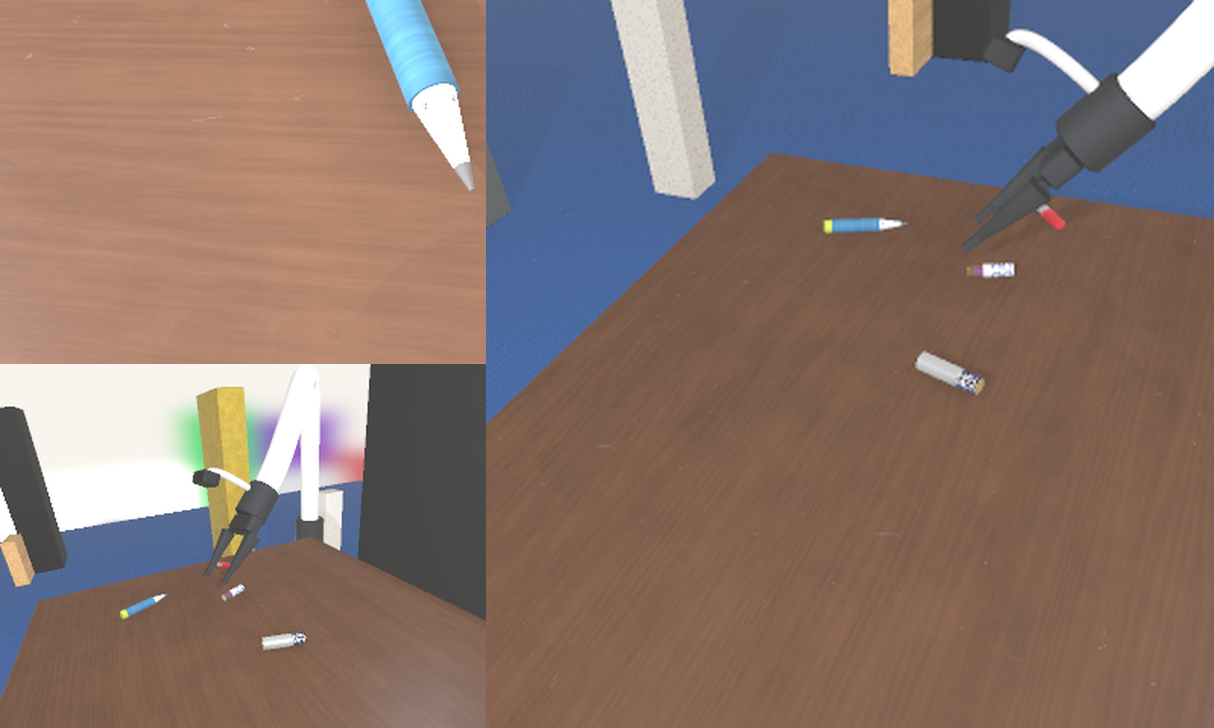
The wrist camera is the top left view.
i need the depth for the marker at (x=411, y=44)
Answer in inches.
9.3 inches.
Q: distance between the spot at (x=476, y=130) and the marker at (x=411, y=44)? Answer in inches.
1.3 inches.
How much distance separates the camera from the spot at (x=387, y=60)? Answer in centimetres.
25.5 centimetres.
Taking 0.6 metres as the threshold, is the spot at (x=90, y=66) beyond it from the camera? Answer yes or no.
No.
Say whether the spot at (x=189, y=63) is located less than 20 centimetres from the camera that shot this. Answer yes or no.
No.
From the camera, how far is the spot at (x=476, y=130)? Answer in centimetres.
23.7 centimetres.
